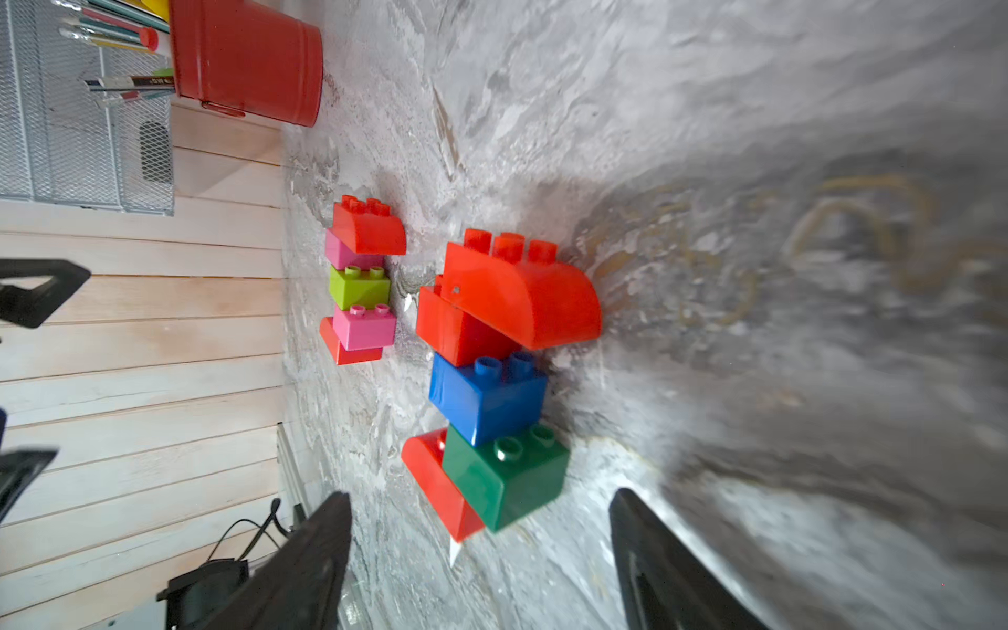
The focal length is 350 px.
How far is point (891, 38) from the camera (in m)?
0.064
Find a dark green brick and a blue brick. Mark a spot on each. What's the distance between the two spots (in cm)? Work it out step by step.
Dark green brick: at (505, 475), depth ~ 11.0 cm
Blue brick: at (488, 397), depth ~ 11.4 cm
Offset across the image ~ 2.3 cm
Depth offset = 11.4 - 11.0 = 0.4 cm
Straight-line distance = sqrt(offset across the image**2 + depth offset**2) = sqrt(2.3**2 + 0.4**2) = 2.3 cm
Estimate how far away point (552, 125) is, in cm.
12.7
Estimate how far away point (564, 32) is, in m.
0.121
